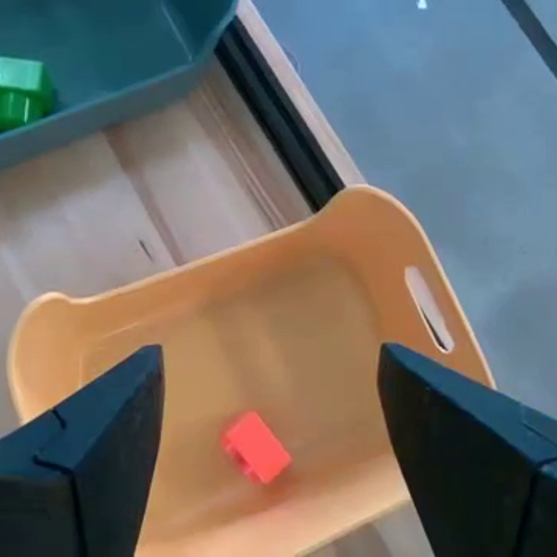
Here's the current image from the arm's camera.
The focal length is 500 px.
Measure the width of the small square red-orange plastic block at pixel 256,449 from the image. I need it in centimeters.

2.5

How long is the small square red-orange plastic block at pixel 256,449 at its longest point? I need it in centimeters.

3.5

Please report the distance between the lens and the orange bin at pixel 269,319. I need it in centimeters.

31.1

